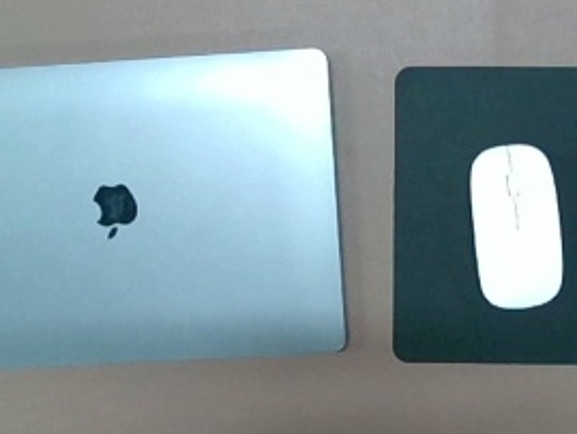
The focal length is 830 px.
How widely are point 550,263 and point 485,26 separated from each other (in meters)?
0.169

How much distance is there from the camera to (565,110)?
554 millimetres

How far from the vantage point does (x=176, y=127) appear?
1.921 ft

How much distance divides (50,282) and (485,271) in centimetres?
30.7

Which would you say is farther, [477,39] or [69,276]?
[69,276]

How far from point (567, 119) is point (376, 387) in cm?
23.2

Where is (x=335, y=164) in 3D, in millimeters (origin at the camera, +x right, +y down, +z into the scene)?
(34, -37, 579)

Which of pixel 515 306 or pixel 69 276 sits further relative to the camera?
pixel 69 276

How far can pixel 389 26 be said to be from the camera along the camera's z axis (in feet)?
1.856

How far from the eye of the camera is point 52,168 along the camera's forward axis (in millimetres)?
602

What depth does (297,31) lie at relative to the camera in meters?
0.576

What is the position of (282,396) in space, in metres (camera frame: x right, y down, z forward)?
(-0.003, 0.129, 0.605)

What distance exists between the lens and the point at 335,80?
57.5cm

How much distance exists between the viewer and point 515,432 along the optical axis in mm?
583

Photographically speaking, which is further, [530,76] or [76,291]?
[76,291]

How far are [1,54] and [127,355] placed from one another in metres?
0.230

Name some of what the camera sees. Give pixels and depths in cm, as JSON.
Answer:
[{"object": "mouse", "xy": [518, 224], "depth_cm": 56.2}]

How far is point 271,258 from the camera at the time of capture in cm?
58.5
